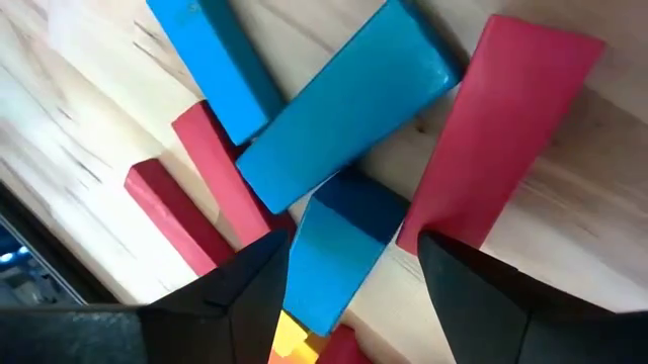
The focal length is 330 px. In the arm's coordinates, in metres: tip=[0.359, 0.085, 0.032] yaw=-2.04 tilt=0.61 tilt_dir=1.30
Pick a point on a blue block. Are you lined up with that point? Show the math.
Blue block: pixel (334, 257)
Spot straight below the gripper: (358, 240)
Offset right in the image ≈ -0.008 m
Offset up in the image ≈ -0.009 m
Image right, in the arm's axes = (cos(yaw), sin(yaw)) = (cos(-2.04), sin(-2.04)) = (-0.452, -0.892)
Image up, in the arm's axes = (-sin(yaw), cos(yaw)) = (0.892, -0.452)
Move = offset right × image right + offset up × image up = -0.008 × (-0.452, -0.892) + (-0.009) × (0.892, -0.452) = (-0.004, 0.011) m
New position = tip + move = (0.359, 0.085) + (-0.004, 0.011) = (0.355, 0.096) m
Length of the move = √((-0.004)² + 0.011²) = 0.012 m
Lined up (within 0.02 m)? 0.012 < 0.02, so yes
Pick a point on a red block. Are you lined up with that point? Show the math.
Red block: pixel (506, 131)
Spot straight below the gripper: (358, 240)
Offset right in the image ≈ 0.035 m
Offset up in the image ≈ 0.041 m
Image right, in the arm's axes = (cos(yaw), sin(yaw)) = (cos(-2.04), sin(-2.04)) = (-0.452, -0.892)
Image up, in the arm's axes = (-sin(yaw), cos(yaw)) = (0.892, -0.452)
Move = offset right × image right + offset up × image up = 0.035 × (-0.452, -0.892) + 0.041 × (0.892, -0.452) = (0.021, -0.050) m
New position = tip + move = (0.359, 0.085) + (0.021, -0.050) = (0.380, 0.035) m
Length of the move = √(0.021² + (-0.050)²) = 0.054 m
Lined up (within 0.02 m)? 0.054 ≥ 0.02, so no
